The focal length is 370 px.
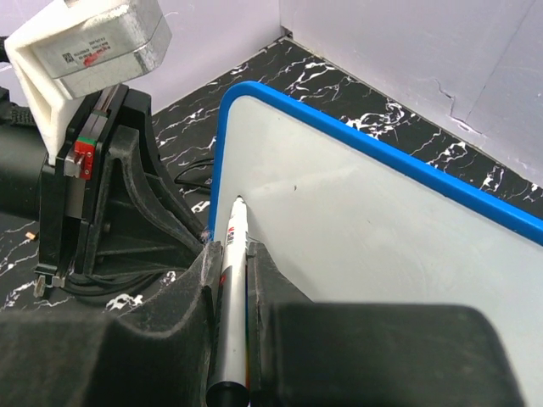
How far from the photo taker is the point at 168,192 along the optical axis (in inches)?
8.66

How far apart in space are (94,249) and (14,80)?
0.405m

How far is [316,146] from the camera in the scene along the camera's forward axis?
158 mm

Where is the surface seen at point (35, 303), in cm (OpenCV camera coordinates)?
(-28.1, 11.8, 42.0)

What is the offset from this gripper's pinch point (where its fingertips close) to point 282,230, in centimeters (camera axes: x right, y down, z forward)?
(2.0, -0.5, 4.2)

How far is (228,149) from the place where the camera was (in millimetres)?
189

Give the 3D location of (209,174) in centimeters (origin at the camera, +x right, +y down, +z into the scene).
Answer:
(-8.9, -4.2, 51.9)

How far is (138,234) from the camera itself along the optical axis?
8.19 inches

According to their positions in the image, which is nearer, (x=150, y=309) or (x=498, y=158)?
(x=150, y=309)

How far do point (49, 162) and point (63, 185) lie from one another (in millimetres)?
12

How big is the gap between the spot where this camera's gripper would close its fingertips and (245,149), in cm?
5.7

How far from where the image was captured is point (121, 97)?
7.18 inches

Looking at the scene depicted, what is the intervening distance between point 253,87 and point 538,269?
12.7cm

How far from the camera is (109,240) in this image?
20.3 centimetres

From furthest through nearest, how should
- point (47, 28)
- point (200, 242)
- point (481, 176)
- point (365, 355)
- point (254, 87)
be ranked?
point (481, 176) > point (200, 242) > point (254, 87) > point (47, 28) > point (365, 355)

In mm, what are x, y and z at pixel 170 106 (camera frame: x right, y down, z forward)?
(-170, -162, 606)

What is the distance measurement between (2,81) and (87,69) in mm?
443

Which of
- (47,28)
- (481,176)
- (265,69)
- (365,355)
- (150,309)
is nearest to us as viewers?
(365,355)

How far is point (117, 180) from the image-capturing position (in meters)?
0.175

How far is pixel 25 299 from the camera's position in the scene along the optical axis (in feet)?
1.388

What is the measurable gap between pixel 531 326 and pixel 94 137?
0.604 ft

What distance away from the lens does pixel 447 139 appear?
54.4 cm

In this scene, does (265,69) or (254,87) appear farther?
(265,69)

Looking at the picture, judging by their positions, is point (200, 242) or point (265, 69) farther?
point (265, 69)

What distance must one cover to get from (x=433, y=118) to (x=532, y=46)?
0.158m

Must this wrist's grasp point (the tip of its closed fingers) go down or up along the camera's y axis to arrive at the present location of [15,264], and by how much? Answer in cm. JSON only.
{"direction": "down", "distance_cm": 5.9}

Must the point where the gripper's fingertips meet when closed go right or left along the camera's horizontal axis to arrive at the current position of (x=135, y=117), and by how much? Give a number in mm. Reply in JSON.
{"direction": "left", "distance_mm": 55}
